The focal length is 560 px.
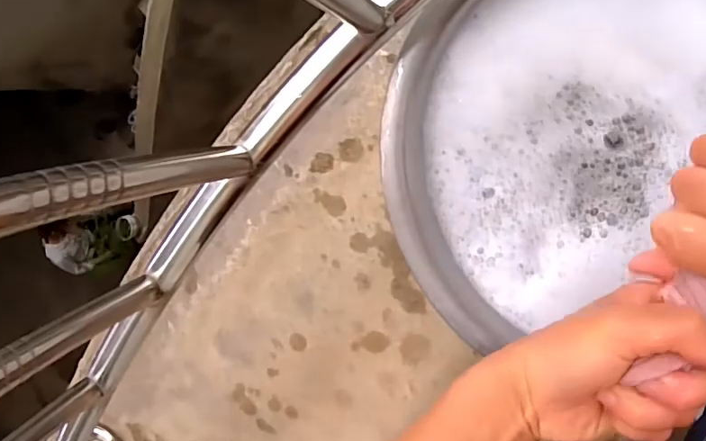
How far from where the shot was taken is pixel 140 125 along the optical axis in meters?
2.522

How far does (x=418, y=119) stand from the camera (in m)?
0.401

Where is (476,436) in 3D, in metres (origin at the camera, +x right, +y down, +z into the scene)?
(0.056, 0.101, 0.241)

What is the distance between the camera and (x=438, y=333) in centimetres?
51.7

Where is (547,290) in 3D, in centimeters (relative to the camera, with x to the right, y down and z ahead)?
(14.9, 5.3, 40.7)

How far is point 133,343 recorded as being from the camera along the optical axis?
16.83 inches

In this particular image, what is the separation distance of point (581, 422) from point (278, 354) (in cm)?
38.9

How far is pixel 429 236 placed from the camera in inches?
16.08

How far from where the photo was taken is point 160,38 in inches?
80.54

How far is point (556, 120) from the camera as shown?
0.391m

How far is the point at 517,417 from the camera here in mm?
241

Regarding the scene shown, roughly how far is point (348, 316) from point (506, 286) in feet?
0.593

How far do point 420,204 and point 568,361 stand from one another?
203 millimetres

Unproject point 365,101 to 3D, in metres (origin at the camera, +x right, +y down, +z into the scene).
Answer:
(0.007, -0.109, 0.504)

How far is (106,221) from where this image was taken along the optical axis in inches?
117.40
